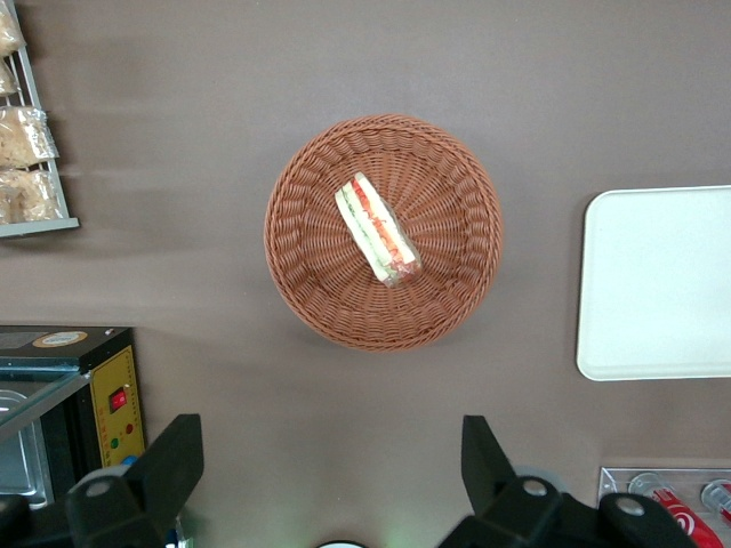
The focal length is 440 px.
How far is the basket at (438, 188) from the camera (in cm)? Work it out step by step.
Actual size: about 29.2 cm
Opposite edges: (300, 150), (468, 317)
Apparent size = sqrt((468 - 300)^2 + (317 - 150)^2) = 237 px
Distance from the camera = focal length * actual size / apparent size = 440 * 29.2 / 237 = 54.2 cm
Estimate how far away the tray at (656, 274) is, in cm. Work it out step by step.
Actual size: about 26.5 cm
Opposite edges: (653, 190), (653, 378)
Apparent size = 378 - 190 = 188 px
Distance from the camera = focal length * actual size / apparent size = 440 * 26.5 / 188 = 62.0 cm
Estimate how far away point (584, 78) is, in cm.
54.9
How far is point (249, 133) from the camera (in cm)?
57.9
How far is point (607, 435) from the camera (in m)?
0.65
